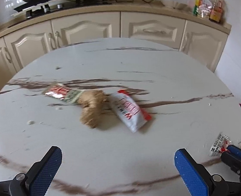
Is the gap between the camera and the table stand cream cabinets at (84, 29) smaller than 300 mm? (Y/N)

N

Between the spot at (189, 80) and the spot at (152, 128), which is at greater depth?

The spot at (189, 80) is the farther one.

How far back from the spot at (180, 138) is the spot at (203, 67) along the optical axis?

About 152 mm further away.

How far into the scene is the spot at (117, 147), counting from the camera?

158 mm.

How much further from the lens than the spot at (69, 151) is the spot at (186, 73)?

Something like 134 mm.

